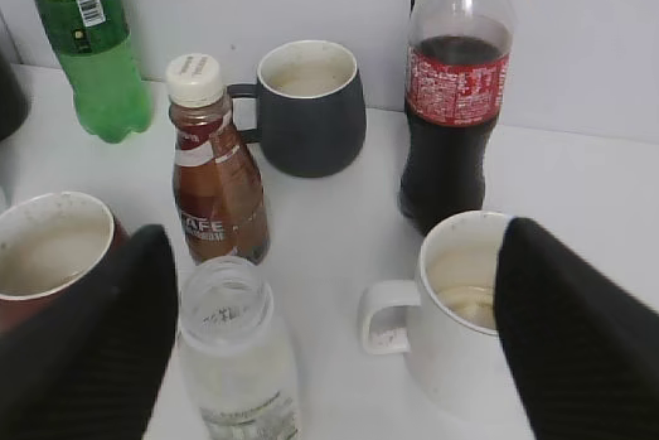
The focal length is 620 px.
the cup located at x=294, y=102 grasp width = 3.3 inches
